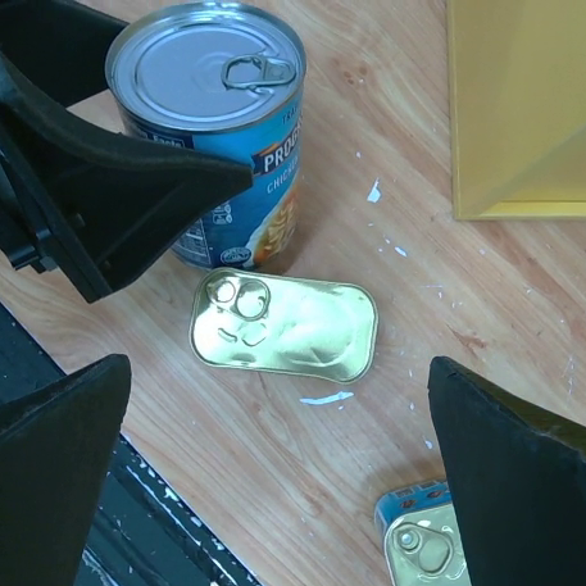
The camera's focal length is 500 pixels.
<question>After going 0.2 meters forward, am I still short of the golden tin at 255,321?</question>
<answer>No.</answer>
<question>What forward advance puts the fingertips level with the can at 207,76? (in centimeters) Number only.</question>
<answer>12.4</answer>
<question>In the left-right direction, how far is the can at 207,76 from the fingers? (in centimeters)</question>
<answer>left 3.2</answer>
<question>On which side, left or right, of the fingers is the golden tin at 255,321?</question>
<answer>left</answer>
